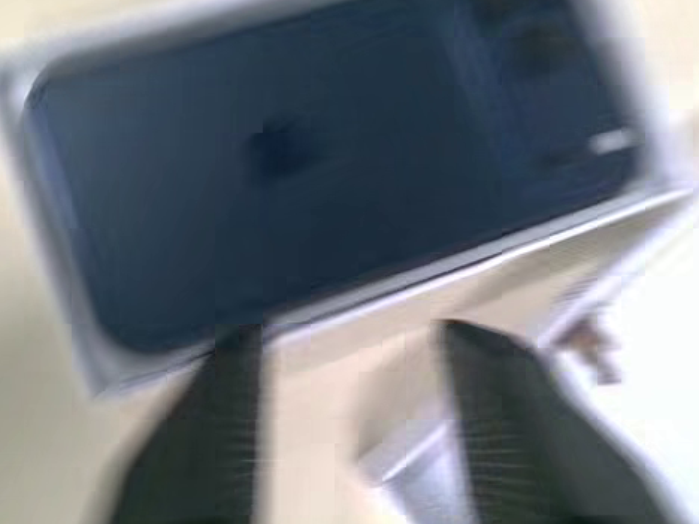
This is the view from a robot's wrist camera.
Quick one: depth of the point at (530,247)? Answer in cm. 17 centimeters
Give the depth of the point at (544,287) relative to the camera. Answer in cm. 17 centimeters
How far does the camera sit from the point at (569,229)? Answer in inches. 7 inches
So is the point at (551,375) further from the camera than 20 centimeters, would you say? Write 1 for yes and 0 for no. 0
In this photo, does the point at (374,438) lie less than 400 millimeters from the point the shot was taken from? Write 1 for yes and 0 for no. 1
